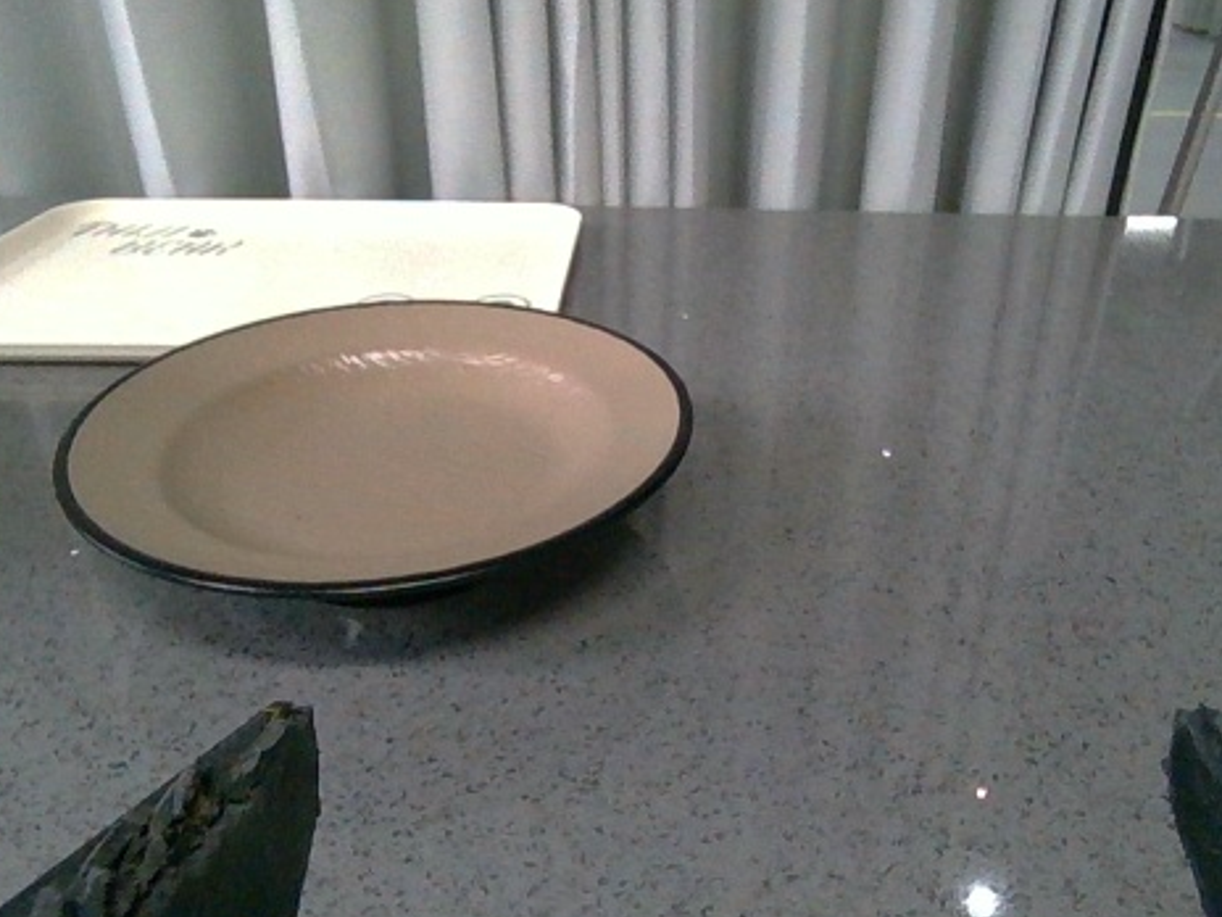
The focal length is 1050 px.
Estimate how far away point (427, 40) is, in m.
0.744
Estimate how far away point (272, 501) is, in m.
0.378
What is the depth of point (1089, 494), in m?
0.432
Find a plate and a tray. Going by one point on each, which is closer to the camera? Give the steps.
Plate: pixel (380, 449), depth ~ 41.8 cm
Tray: pixel (104, 277), depth ~ 64.5 cm
Compare the depths: 41.8 < 64.5
Closer to the camera: plate
